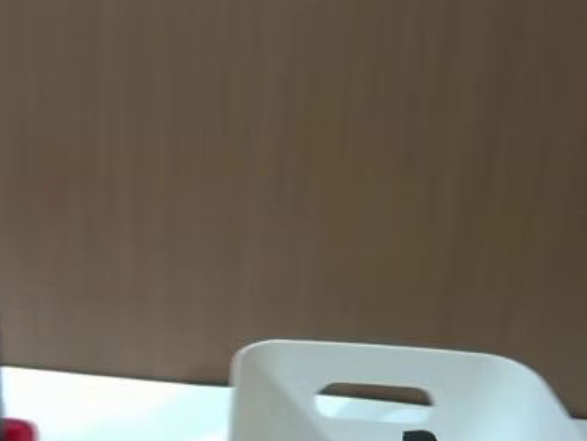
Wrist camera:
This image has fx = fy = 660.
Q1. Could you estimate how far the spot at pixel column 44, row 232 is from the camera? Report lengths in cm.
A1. 52cm

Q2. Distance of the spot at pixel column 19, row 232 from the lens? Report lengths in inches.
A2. 20in

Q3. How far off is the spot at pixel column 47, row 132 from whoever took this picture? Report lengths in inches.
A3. 19in

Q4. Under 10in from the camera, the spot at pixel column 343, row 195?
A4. Nope

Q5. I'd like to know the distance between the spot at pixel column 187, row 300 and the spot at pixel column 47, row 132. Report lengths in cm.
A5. 17cm

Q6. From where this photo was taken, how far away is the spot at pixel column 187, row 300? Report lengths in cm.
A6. 54cm

